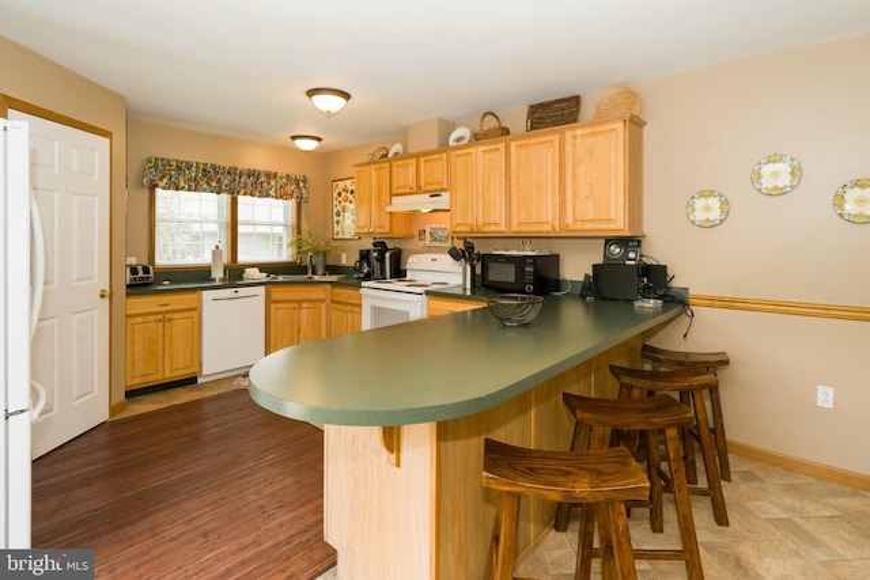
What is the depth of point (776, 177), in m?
2.798
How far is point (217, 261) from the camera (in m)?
4.801
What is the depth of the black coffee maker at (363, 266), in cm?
517.6
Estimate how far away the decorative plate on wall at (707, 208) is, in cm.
306.1
